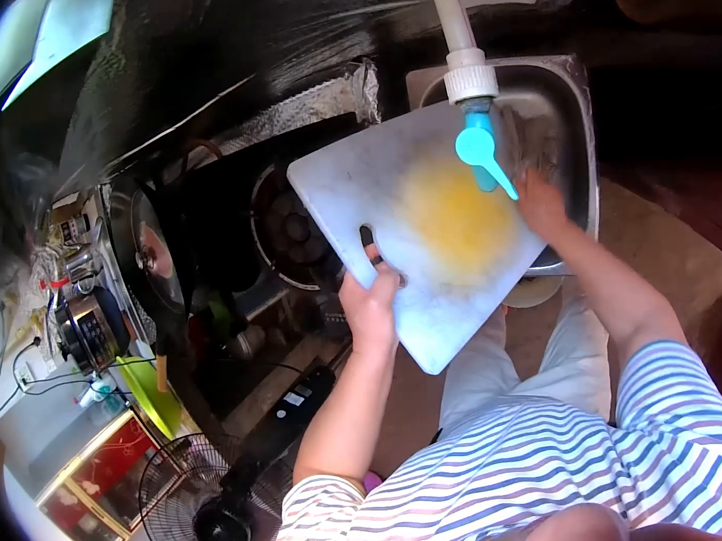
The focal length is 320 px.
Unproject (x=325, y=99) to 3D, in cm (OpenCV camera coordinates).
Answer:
(-7.5, -29.9, 50.7)

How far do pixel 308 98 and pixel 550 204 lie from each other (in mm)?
457

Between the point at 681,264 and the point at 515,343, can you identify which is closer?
the point at 681,264

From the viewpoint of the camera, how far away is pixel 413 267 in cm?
36.8

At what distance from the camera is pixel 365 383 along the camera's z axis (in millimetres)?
332

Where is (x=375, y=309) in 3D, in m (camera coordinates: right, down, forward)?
(0.015, 0.040, 0.326)

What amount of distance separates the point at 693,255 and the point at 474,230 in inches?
38.83

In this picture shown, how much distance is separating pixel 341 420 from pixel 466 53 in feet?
1.272

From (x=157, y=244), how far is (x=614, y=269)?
900 millimetres

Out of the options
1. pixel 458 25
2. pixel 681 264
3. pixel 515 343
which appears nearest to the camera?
pixel 458 25

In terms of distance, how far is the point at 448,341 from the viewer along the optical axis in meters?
0.368

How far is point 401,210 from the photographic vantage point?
14.82 inches

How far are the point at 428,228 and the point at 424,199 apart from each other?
0.038 meters

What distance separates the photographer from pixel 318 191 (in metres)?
0.343

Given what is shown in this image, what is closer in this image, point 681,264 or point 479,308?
point 479,308

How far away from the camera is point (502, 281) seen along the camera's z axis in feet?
1.373

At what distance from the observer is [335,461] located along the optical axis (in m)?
0.324

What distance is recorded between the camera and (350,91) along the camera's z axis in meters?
0.477

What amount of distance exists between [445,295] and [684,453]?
1.036ft

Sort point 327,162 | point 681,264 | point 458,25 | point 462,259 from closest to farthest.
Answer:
1. point 458,25
2. point 327,162
3. point 462,259
4. point 681,264

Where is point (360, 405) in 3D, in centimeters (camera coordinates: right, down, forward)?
(-0.5, 15.0, 33.4)

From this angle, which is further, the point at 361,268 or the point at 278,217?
the point at 278,217

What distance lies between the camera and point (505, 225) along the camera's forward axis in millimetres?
432
